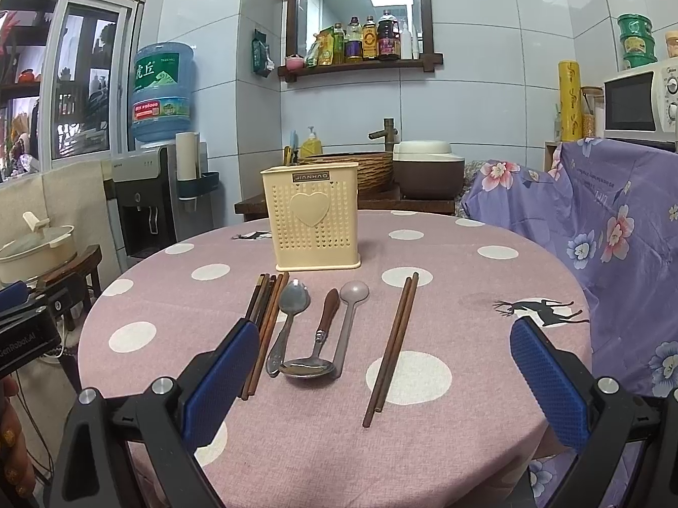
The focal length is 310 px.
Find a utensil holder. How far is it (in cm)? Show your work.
Pixel: (311, 202)
Endpoints: (269, 219), (356, 215)
Size in pixels = sqrt((356 - 269)^2 + (219 - 215)^2) = 87 px
True size ≈ 13.0 cm
Depth = focal length * true size / size in pixels = 310 * 13.0 / 87 = 46.3 cm
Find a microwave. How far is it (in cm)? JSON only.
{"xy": [635, 101], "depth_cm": 68.2}
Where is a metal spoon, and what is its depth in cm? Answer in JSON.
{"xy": [295, 298], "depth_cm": 35.1}
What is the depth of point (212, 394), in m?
0.069
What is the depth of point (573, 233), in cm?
92.9
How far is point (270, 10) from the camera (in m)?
1.145
